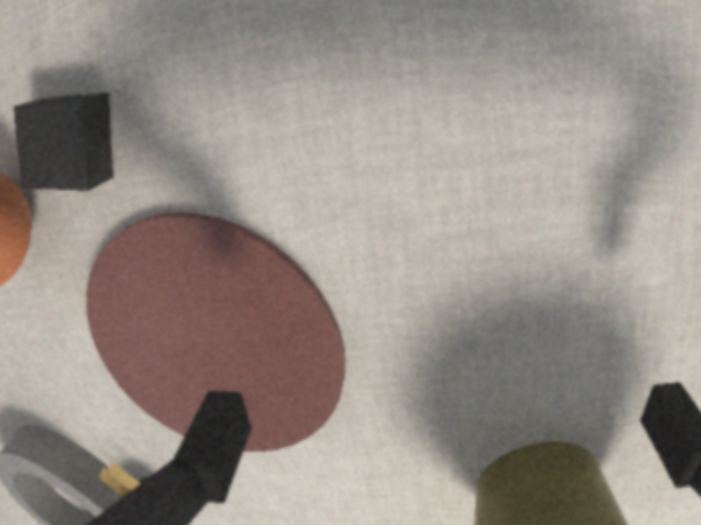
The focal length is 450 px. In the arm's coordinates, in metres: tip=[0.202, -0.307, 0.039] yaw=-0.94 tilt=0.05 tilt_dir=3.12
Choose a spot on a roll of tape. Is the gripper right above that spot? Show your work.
Roll of tape: at (57, 468)
Where the gripper would land: (446, 313)
Error right in the image: about -0.191 m
Error up in the image: about -0.086 m
Image right, in the arm's axes = (cos(yaw), sin(yaw)) = (cos(-0.94), sin(-0.94)) = (0.590, -0.808)
Image up, in the arm's axes = (-sin(yaw), cos(yaw)) = (0.808, 0.590)
Move = error right * image right + error up * image up = -0.191 * (0.590, -0.808) + (-0.086) * (0.808, 0.590) = (-0.182, 0.104) m
Target = tip + move = (0.202, -0.307) + (-0.182, 0.104) = (0.020, -0.203) m
Length of the move = sqrt((-0.182)^2 + 0.104^2) = 0.210 m
Lined up (within 0.02 m)? 0.210 >= 0.02, so no
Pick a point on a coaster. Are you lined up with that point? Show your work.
Coaster: at (216, 326)
Where the gripper would land: (446, 313)
Error right in the image: about -0.075 m
Error up in the image: about -0.004 m
Image right, in the arm's axes = (cos(yaw), sin(yaw)) = (cos(-0.94), sin(-0.94)) = (0.590, -0.808)
Image up, in the arm's axes = (-sin(yaw), cos(yaw)) = (0.808, 0.590)
Move = error right * image right + error up * image up = -0.075 * (0.590, -0.808) + (-0.004) * (0.808, 0.590) = (-0.047, 0.058) m
Target = tip + move = (0.202, -0.307) + (-0.047, 0.058) = (0.155, -0.249) m
Length of the move = sqrt((-0.047)^2 + 0.058^2) = 0.075 m
Lined up (within 0.02 m)? 0.075 >= 0.02, so no
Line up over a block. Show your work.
Block: at (64, 141)
Where the gripper would land: (446, 313)
Error right in the image: about -0.107 m
Error up in the image: about 0.065 m
Image right, in the arm's axes = (cos(yaw), sin(yaw)) = (cos(-0.94), sin(-0.94)) = (0.590, -0.808)
Image up, in the arm's axes = (-sin(yaw), cos(yaw)) = (0.808, 0.590)
Move = error right * image right + error up * image up = -0.107 * (0.590, -0.808) + 0.065 * (0.808, 0.590) = (-0.011, 0.125) m
Target = tip + move = (0.202, -0.307) + (-0.011, 0.125) = (0.191, -0.182) m
Length of the move = sqrt((-0.011)^2 + 0.125^2) = 0.125 m
Lined up before moving (within 0.02 m)? 0.125 >= 0.02, so no
